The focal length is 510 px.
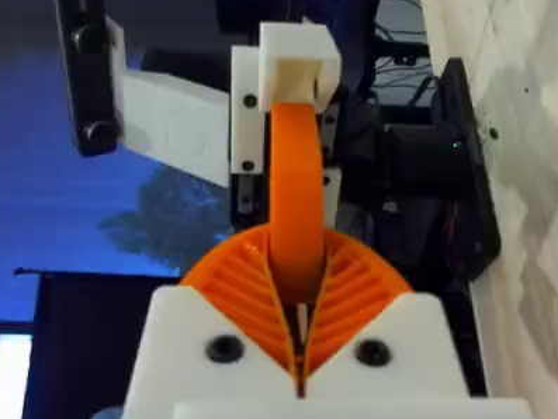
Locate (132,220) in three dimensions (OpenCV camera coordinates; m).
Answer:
(-0.738, 0.053, 2.609)

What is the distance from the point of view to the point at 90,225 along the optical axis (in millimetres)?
2582

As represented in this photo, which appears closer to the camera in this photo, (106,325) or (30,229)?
(106,325)

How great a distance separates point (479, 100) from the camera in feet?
1.390

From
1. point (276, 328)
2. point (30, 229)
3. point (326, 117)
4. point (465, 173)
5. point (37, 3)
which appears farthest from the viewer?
point (37, 3)

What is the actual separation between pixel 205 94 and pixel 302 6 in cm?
91.7

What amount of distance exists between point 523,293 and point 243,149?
0.691 ft

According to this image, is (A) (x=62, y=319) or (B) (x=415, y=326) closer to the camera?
(B) (x=415, y=326)

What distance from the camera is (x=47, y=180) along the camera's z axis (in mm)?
2668

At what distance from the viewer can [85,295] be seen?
5.240 ft

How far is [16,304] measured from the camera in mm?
2409

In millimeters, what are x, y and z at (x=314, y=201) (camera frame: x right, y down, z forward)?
(12, -3, 178)

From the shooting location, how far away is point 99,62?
33.4 centimetres

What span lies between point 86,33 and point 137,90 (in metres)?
0.045

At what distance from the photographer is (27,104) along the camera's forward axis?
9.348 feet

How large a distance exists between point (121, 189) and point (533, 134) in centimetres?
253.8

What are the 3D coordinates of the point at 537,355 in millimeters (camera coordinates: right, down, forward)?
(164, 92, 322)

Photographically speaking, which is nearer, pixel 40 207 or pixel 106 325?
pixel 106 325

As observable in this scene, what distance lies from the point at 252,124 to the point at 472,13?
27.6 centimetres

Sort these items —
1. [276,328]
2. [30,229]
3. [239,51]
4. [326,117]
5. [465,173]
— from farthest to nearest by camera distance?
[30,229] > [465,173] > [326,117] > [239,51] > [276,328]

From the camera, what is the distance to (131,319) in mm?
1572

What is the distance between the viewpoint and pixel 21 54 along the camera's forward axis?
9.800ft

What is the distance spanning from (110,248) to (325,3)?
184.2 cm
